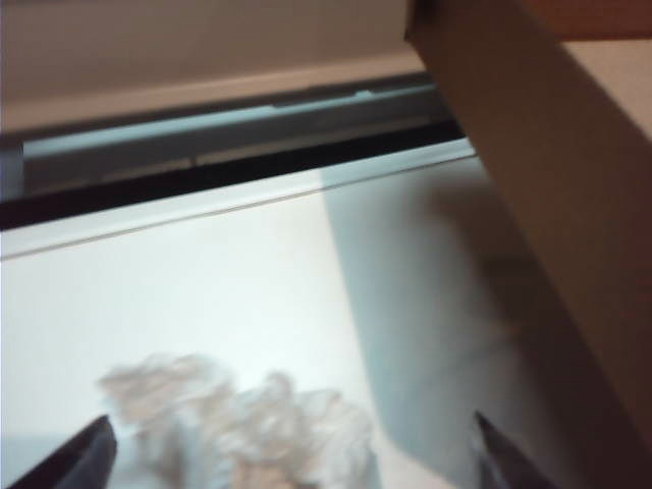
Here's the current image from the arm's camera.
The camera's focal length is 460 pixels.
forward distance from the gripper tips along the approach axis to the wad seen at 239,428: 1.4 inches
the wad seen at 239,428 lateral offset from the fingertips: left: 0.8 inches
